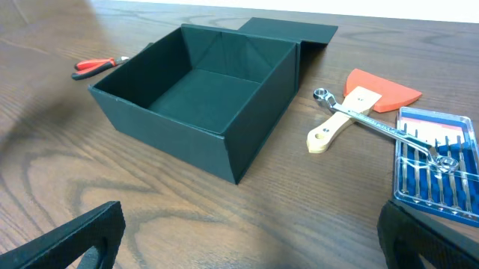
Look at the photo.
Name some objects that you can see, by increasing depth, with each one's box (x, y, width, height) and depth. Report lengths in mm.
- blue drill bit case: [393, 107, 86, 120], 222 mm
- silver wrench: [314, 88, 145, 85], 230 mm
- silver wrench: [445, 137, 16, 73], 233 mm
- silver wrench: [457, 135, 15, 77], 239 mm
- dark green metal box: [90, 18, 247, 165], 372 mm
- red pliers: [71, 56, 58, 24], 492 mm

